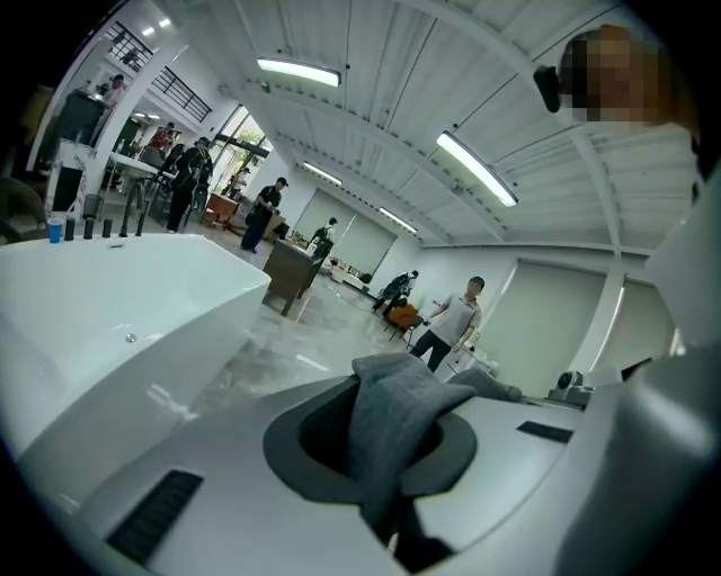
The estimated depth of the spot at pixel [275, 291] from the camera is one hundred seventy-five centimetres.
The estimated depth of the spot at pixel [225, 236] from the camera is three hundred two centimetres.
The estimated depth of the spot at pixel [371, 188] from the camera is three hundred eighty-two centimetres.
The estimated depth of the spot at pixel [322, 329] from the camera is two hundred eleven centimetres.
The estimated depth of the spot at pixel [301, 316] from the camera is two hundred eight centimetres.
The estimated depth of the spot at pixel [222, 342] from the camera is seventy-two centimetres.
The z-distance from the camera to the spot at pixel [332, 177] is three hundred eighty-nine centimetres.
